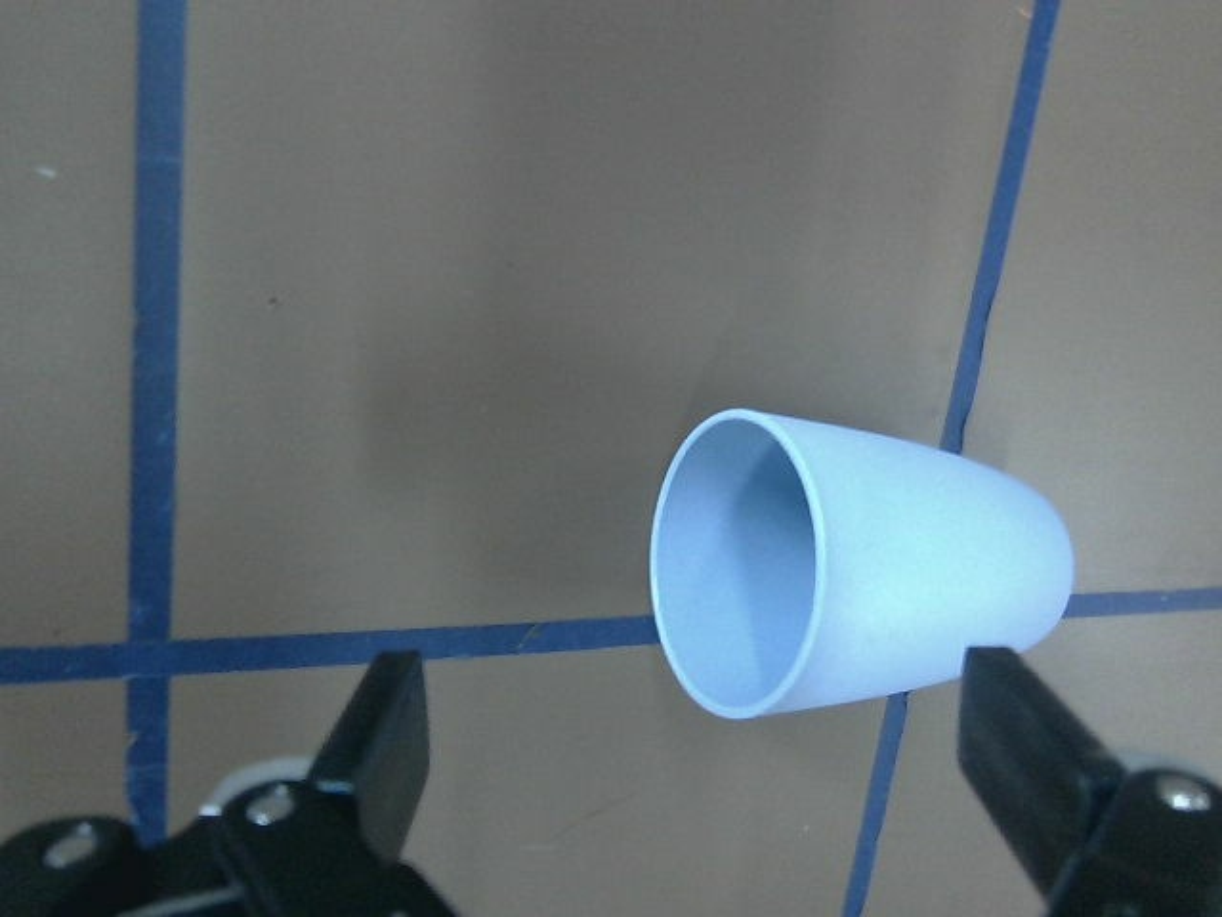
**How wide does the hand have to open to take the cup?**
67 mm

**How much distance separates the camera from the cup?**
201 mm

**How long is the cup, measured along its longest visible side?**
121 mm

